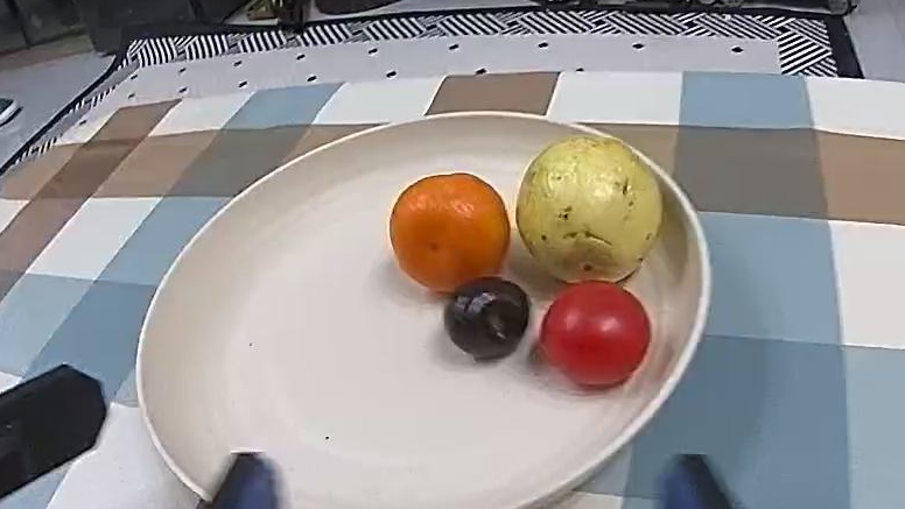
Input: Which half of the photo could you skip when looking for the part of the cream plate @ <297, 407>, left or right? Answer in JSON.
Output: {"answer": "right"}
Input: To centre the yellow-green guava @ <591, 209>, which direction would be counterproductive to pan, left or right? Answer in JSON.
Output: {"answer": "left"}
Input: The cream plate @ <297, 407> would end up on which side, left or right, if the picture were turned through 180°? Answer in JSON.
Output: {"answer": "right"}
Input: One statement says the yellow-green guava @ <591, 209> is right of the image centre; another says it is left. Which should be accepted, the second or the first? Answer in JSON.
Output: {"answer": "the first"}
